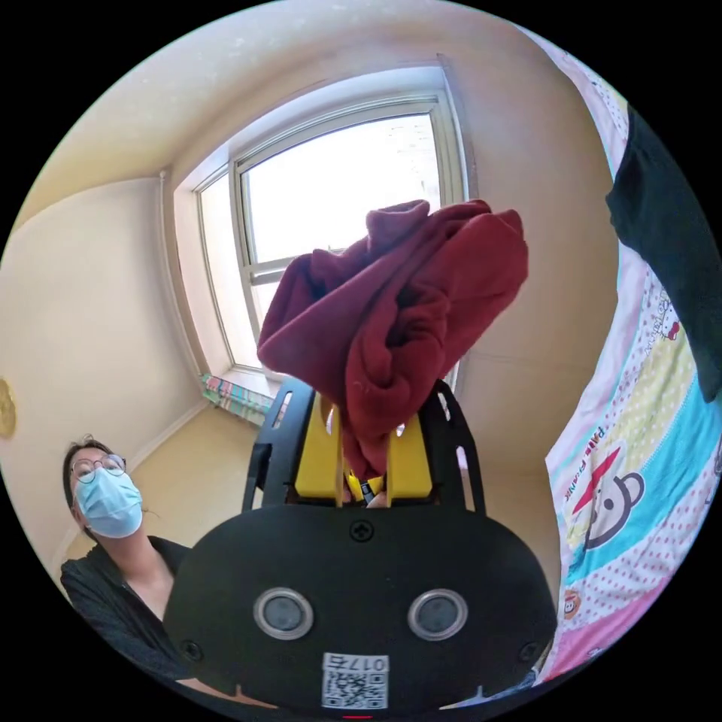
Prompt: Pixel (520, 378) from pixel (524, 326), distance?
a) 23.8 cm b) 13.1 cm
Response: a) 23.8 cm

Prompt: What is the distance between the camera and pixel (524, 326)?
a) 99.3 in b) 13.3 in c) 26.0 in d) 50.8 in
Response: c) 26.0 in

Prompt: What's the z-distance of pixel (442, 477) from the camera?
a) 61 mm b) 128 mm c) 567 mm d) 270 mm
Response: a) 61 mm

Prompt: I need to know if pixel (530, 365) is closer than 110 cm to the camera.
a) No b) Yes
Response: b) Yes

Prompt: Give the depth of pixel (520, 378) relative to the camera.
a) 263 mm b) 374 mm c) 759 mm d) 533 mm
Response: c) 759 mm

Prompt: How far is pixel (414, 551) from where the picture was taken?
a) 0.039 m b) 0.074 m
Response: a) 0.039 m

